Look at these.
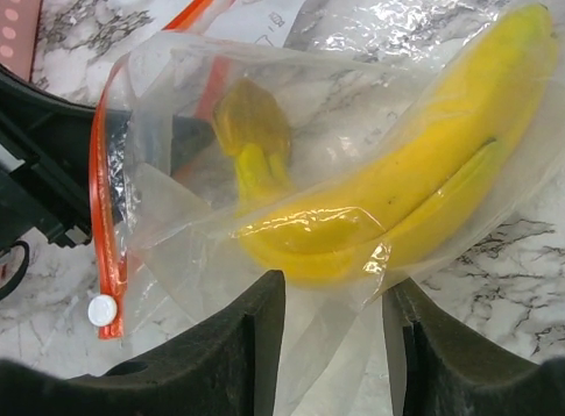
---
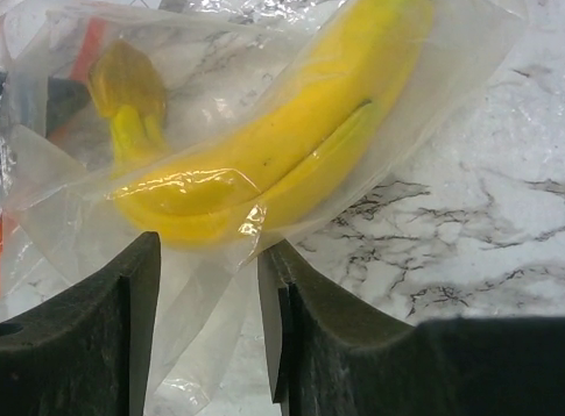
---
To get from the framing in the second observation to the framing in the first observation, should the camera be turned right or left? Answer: left
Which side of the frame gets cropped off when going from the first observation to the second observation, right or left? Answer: left
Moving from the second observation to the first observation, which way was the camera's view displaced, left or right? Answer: left
